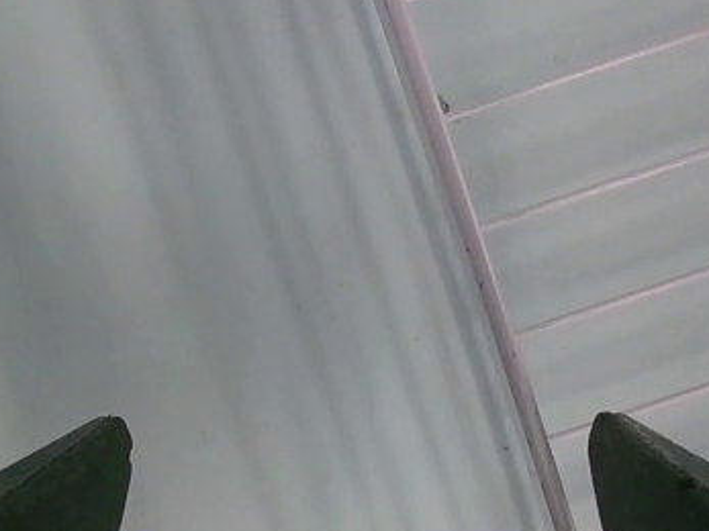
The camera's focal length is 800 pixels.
Quick one: depth of the spot at column 454, row 9?
a. 40.6 cm
b. 22.3 cm
c. 134.9 cm
d. 74.1 cm
b. 22.3 cm
How far away from the viewer does the spot at column 133, row 264 sit?
a. 22.0 cm
b. 14.6 cm
c. 9.6 cm
a. 22.0 cm
Distance from the spot at column 603, row 190 to the spot at column 184, row 201?
a. 6.7 cm
b. 20.2 cm
c. 11.6 cm
c. 11.6 cm
Range to the spot at column 152, row 429?
a. 22.1 cm
b. 38.2 cm
a. 22.1 cm
i need the depth for the spot at column 603, row 190
a. 11.6 cm
b. 22.5 cm
b. 22.5 cm
What's the range from the camera to the spot at column 613, row 68?
a. 22.5 cm
b. 13.5 cm
a. 22.5 cm
Say the depth of the spot at column 184, row 201.
a. 13.0 cm
b. 22.1 cm
b. 22.1 cm
